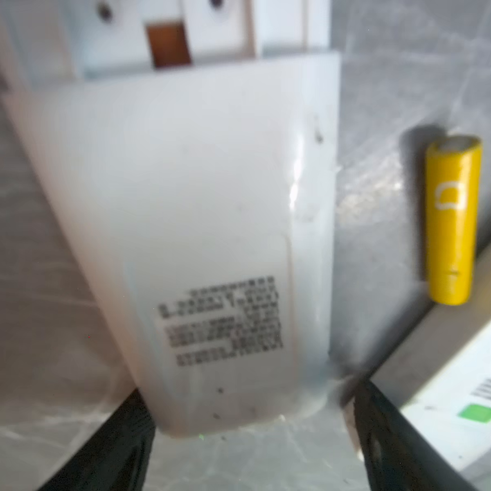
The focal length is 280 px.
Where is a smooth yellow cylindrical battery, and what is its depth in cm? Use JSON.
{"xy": [451, 154], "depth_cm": 5.8}
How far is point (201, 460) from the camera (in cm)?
12.0
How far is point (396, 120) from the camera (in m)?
0.062
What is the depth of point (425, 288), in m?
0.087
